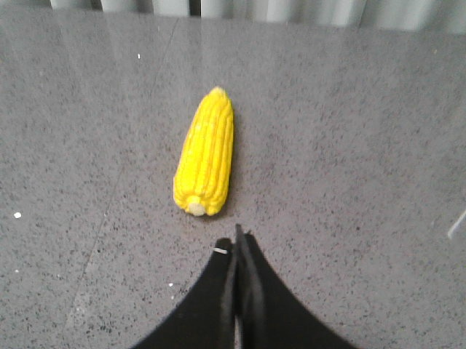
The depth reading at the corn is 31.5 centimeters.
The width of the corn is 4.7 centimeters.
